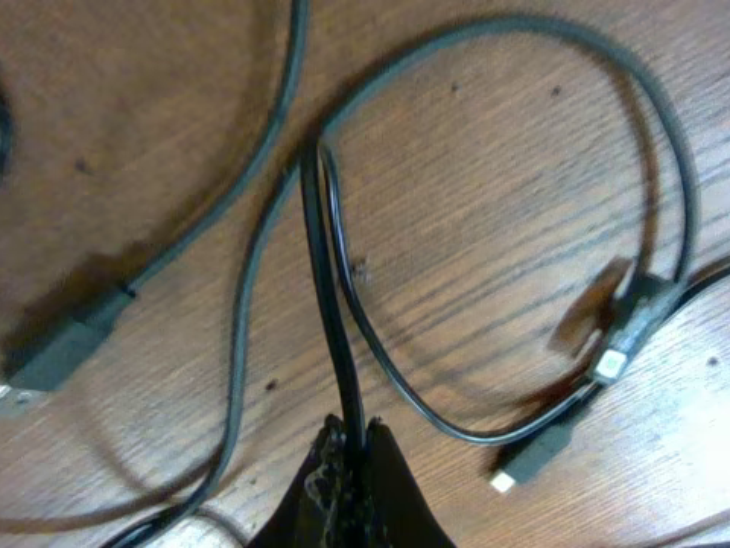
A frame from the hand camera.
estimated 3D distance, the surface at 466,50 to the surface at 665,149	6.5 cm
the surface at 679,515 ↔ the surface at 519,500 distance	6.7 cm
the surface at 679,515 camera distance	18.5 cm
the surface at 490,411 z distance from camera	15.9 cm
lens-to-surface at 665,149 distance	13.9 cm
